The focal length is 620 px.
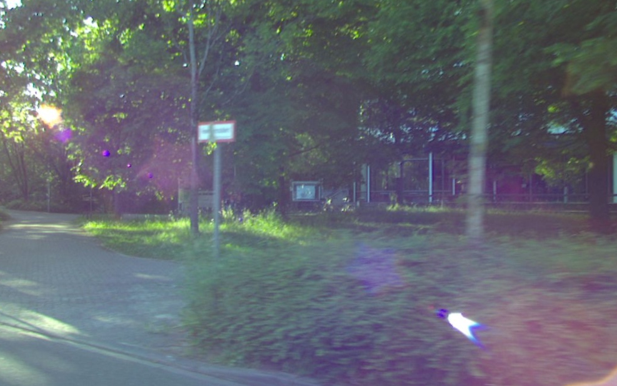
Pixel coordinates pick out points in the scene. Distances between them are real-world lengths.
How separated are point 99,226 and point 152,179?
5.50 metres

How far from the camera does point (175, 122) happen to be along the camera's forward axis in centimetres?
1856

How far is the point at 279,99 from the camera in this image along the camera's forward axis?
20.2 metres

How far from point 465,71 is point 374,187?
125 ft

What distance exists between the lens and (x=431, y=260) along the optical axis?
590 centimetres

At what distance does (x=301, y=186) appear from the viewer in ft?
135

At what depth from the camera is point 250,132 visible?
17.7 metres

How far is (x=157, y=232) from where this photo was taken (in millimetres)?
19918

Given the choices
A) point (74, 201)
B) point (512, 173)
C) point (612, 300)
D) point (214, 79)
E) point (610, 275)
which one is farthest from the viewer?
point (74, 201)

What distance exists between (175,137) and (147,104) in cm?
147

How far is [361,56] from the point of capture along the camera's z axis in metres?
19.9

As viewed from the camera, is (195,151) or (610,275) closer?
(610,275)

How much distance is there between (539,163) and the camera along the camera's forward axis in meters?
28.0

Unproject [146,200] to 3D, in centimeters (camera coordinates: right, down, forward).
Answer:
(-1492, 68, 5608)

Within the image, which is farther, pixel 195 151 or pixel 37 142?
pixel 37 142

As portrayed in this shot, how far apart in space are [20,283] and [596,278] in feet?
27.5

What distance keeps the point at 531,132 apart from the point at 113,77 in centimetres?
1278

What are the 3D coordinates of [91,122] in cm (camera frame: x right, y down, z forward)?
(-751, -237, 2079)

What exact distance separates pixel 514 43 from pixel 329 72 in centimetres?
987

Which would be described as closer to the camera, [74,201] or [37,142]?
[37,142]

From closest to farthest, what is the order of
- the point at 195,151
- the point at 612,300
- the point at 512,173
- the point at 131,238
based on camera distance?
the point at 612,300, the point at 512,173, the point at 195,151, the point at 131,238

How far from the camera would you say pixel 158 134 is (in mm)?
18742

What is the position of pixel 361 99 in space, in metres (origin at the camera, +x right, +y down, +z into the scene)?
(2.05, -3.74, 26.57)
